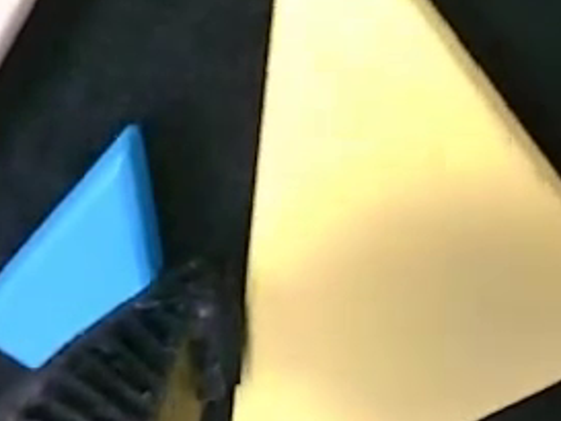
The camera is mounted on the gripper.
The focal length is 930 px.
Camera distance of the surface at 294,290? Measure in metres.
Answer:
About 0.119 metres.
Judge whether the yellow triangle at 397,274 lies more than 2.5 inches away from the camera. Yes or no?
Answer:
yes
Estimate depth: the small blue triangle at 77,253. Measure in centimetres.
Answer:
The depth is 12.1 centimetres.
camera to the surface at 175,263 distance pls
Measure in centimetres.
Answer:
The camera is 12.3 centimetres from the surface at 175,263.
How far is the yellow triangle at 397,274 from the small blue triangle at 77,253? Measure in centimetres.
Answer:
It's about 4.1 centimetres.
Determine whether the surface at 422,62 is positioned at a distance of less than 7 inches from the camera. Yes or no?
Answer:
yes
